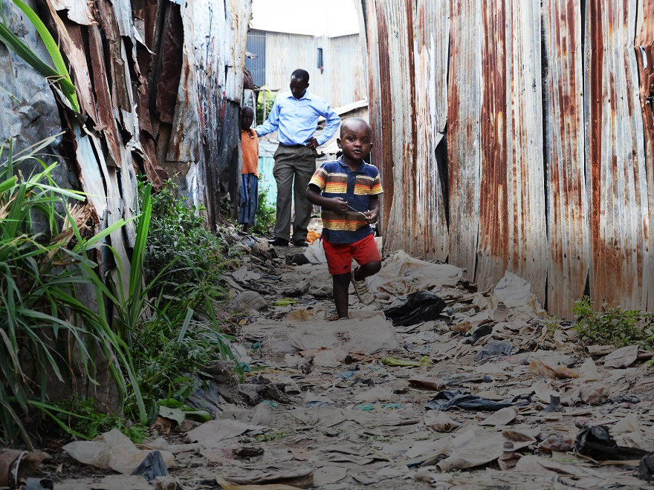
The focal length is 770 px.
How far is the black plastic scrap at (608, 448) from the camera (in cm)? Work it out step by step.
Edge pixels: (578, 434), (641, 458)
Physical size ≈ 20.5 cm
Apparent size = sqrt((641 - 578)^2 + (458 - 434)^2) = 67 px
Distance from the camera = focal length * physical size / apparent size = 770 * 20.5 / 67 = 235.6 cm
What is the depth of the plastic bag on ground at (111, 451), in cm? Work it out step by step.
Edge pixels: (73, 441), (168, 466)
Physical size ≈ 29.4 cm
Apparent size = sqrt((168 - 73)^2 + (466 - 441)^2) = 98 px
Distance from the camera = focal length * physical size / apparent size = 770 * 29.4 / 98 = 231.0 cm
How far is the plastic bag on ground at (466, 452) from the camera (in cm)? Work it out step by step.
Edge pixels: (437, 463), (503, 447)
Physical size ≈ 21.1 cm
Apparent size = sqrt((503 - 437)^2 + (463 - 447)^2) = 68 px
Distance from the camera = focal length * physical size / apparent size = 770 * 21.1 / 68 = 238.9 cm
